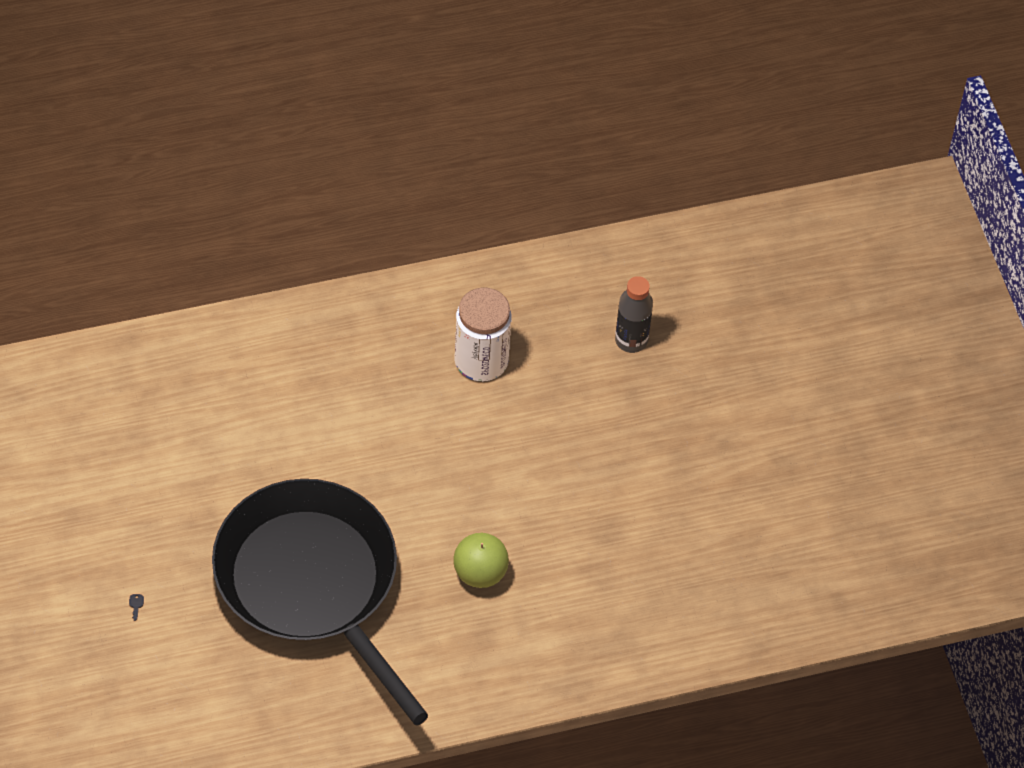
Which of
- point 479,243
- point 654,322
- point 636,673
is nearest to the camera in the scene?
point 636,673

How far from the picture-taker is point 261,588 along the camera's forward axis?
4380 mm

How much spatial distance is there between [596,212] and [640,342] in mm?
1213

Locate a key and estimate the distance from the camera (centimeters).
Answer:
(136, 604), 436.1 centimeters

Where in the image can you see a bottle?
(634, 316)

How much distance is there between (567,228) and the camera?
5755mm

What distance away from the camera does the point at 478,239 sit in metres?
5.74

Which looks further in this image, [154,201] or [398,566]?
[154,201]

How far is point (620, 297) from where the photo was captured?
14.895ft

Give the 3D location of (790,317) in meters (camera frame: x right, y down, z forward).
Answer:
(0.385, -0.092, 4.646)

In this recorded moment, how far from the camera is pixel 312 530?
14.534 ft

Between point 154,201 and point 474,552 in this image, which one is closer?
point 474,552

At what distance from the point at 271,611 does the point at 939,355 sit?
0.99 m

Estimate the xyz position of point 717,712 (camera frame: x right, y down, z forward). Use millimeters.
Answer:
(323, 516, 5272)

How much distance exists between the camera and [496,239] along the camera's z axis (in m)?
5.74

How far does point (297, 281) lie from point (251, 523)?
4.280ft

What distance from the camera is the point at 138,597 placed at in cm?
436.7

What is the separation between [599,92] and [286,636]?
1.87 metres

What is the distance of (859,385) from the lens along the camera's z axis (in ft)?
15.06
